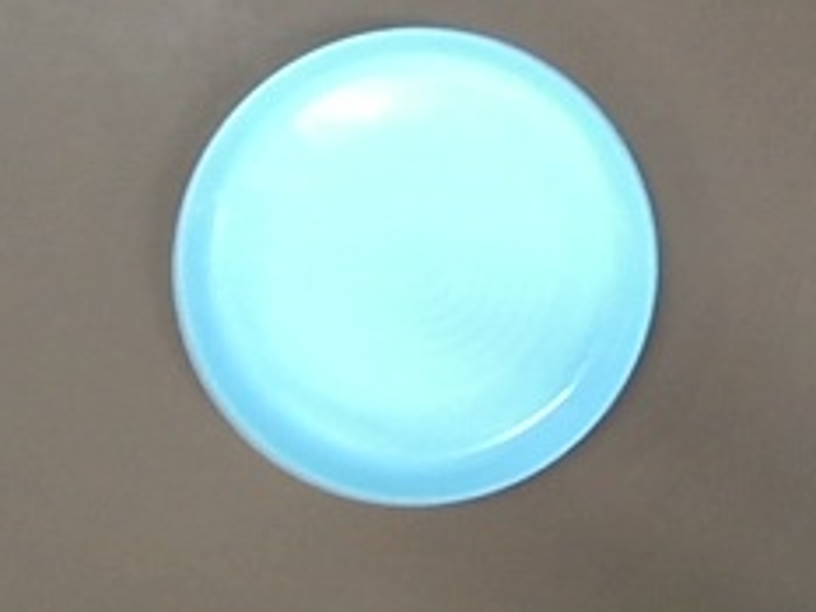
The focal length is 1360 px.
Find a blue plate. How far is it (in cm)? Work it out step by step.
Pixel: (422, 260)
Edge pixels: (173, 267), (660, 267)
Span in the image = 660 - 173 = 487 px
Physical span ≈ 18.8 cm
Distance from the camera = focal length × physical span / span in the image = 1360 × 18.8 / 487 = 52.5 cm
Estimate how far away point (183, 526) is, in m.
0.545
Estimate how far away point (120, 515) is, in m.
0.544
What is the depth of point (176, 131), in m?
0.536
